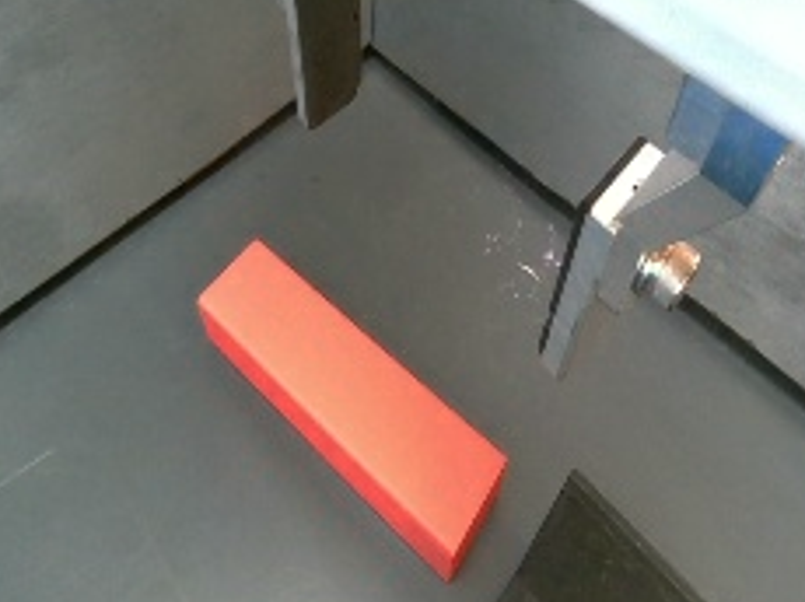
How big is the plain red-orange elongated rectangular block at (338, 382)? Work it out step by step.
Real size ~ 15.1 cm
Edge pixels: (226, 270), (479, 522)
Size in pixels = sqrt((479 - 226)**2 + (522 - 270)**2) = 357 px
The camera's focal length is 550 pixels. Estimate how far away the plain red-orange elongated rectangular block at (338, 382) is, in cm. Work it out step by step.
Distance from the camera = focal length * real size / size in pixels = 550 * 15.1 / 357 = 23.3 cm
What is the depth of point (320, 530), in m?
0.238
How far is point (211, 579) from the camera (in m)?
0.228
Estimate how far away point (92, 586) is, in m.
0.226
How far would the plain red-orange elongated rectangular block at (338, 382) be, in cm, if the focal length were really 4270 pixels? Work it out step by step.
Distance from the camera = focal length * real size / size in pixels = 4270 * 15.1 / 357 = 180.6 cm
